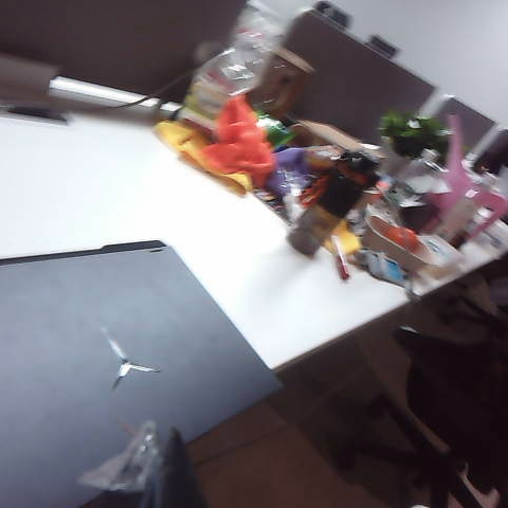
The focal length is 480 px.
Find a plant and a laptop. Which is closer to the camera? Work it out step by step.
Plant: at (412, 132), depth ≈ 144.5 cm
Laptop: at (24, 360), depth ≈ 42.2 cm
Comparison: 42.2 < 144.5
Answer: laptop
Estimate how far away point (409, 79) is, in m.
1.52
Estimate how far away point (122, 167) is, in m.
0.83
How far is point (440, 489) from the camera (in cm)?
160.1
